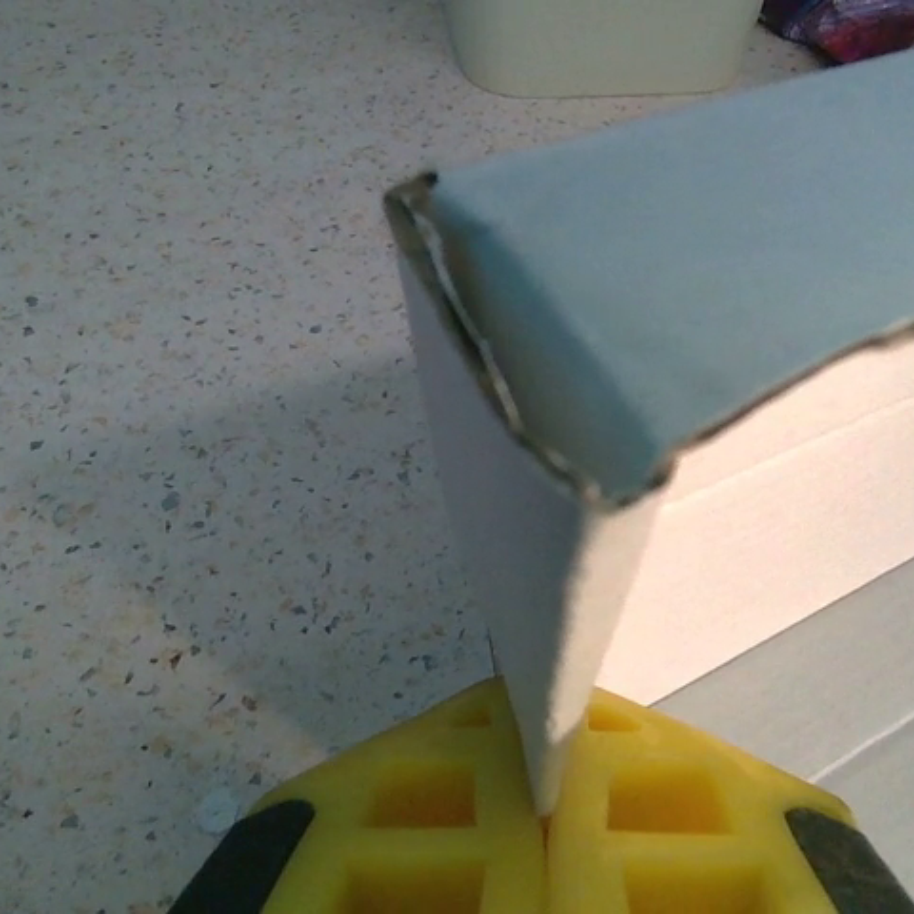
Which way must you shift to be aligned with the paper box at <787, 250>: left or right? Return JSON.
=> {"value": "right"}
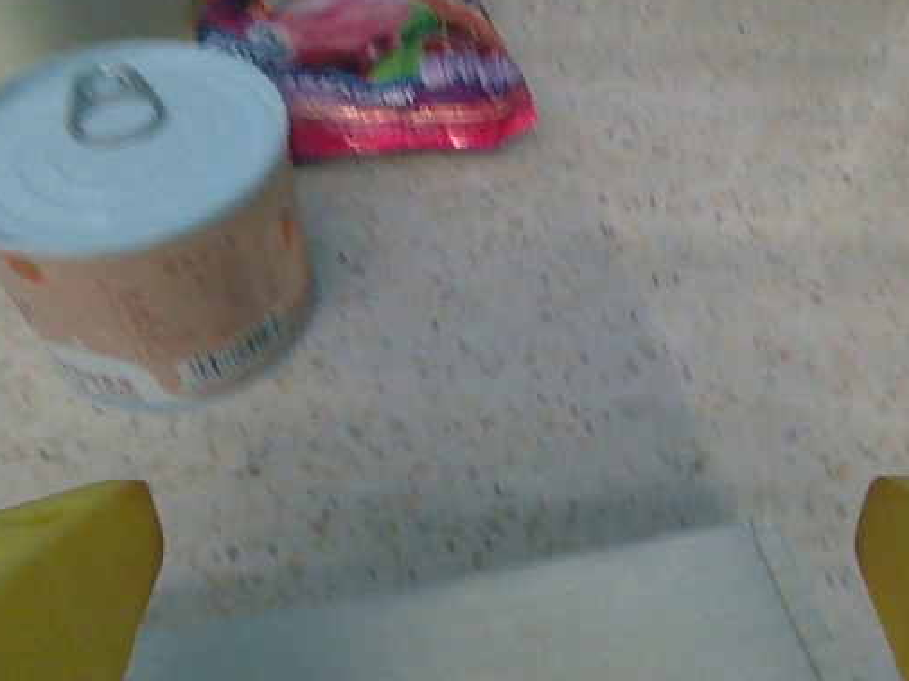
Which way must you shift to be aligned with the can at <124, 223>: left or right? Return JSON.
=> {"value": "left"}
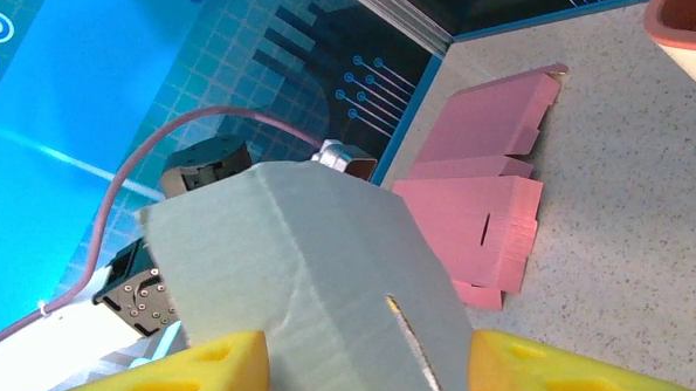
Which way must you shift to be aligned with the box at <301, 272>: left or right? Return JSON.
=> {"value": "left"}
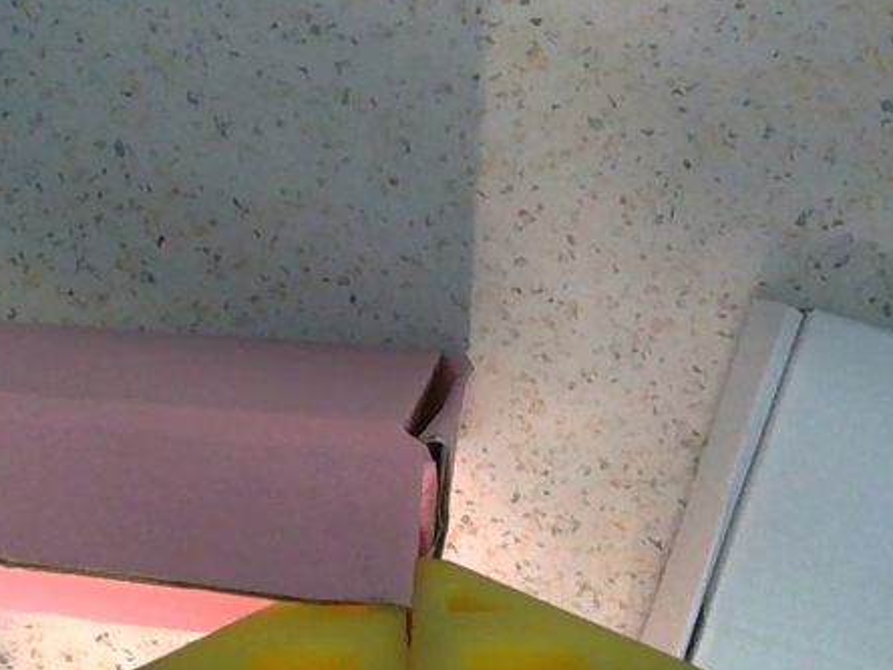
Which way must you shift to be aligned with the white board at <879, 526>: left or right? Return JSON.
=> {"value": "right"}
